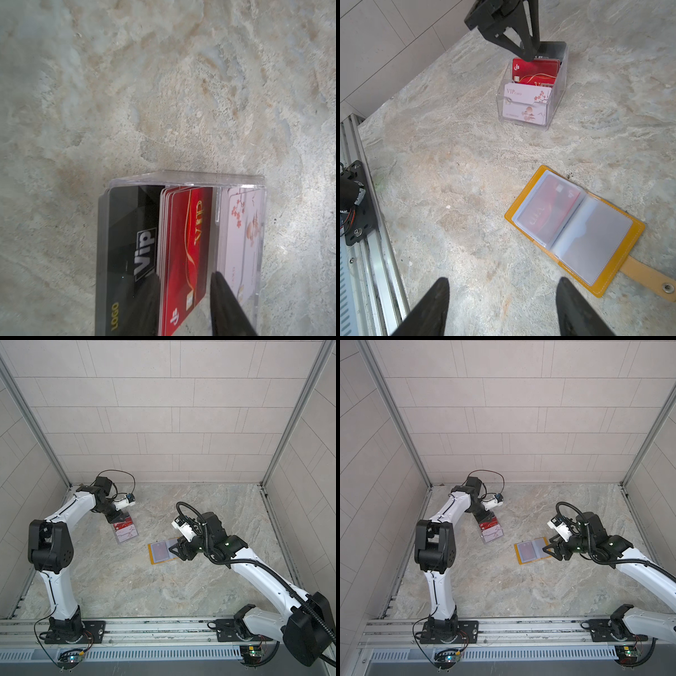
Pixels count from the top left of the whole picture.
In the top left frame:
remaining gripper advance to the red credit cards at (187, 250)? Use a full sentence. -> The approach-axis offset between the TCP and the red credit cards at (187, 250) is 0.035 m.
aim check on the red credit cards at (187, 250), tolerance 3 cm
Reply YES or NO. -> YES.
